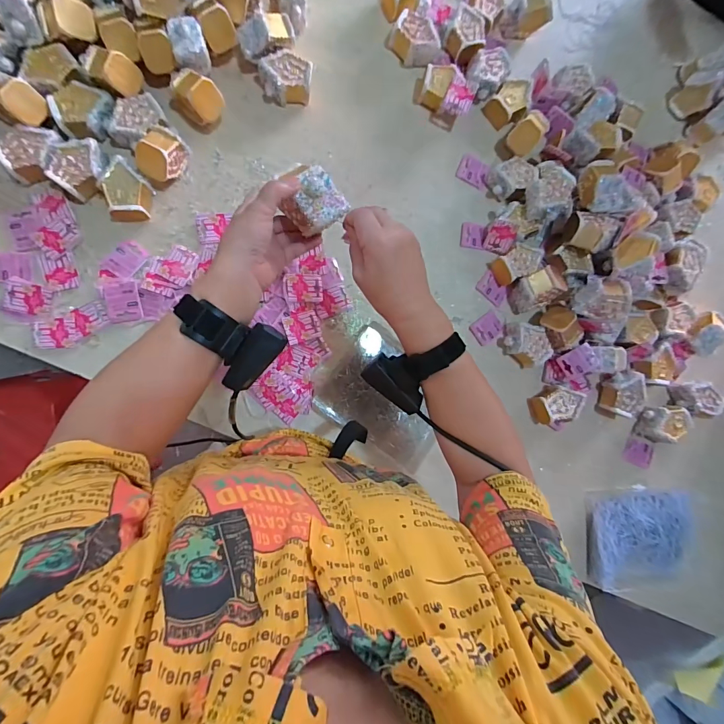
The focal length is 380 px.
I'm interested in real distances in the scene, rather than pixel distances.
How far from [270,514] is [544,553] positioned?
0.705 feet

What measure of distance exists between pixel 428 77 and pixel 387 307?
51.9 centimetres

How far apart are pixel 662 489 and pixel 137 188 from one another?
1067mm

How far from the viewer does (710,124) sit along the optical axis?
0.74 meters

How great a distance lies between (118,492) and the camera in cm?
27.5

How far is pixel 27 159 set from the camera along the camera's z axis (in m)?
0.55

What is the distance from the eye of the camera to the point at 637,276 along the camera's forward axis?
0.65 m

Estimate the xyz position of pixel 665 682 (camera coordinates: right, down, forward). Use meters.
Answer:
(0.626, 0.661, 0.786)

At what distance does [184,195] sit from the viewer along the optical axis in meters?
0.62

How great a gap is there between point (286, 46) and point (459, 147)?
1.105ft

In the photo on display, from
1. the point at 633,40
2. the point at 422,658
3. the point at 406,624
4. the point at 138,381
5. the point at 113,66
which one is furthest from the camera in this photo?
the point at 633,40

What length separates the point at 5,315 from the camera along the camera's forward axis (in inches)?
22.44

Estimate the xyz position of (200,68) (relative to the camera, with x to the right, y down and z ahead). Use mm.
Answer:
(-252, -458, 596)

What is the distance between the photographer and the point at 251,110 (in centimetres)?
64.0

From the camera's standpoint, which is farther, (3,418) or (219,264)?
(3,418)

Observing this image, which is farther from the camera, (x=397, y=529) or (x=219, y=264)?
(x=219, y=264)

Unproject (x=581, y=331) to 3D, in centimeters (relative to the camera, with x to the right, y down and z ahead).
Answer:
(38.7, -5.4, 67.3)

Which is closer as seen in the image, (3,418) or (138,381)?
(138,381)

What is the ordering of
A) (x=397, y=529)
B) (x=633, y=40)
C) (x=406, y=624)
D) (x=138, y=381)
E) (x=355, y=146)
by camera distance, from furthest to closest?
(x=633, y=40) > (x=355, y=146) > (x=138, y=381) > (x=397, y=529) > (x=406, y=624)

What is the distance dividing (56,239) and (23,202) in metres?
0.07

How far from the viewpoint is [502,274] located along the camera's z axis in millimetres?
684

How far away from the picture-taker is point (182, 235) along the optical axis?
622 millimetres

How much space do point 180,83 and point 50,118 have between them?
19.6 centimetres
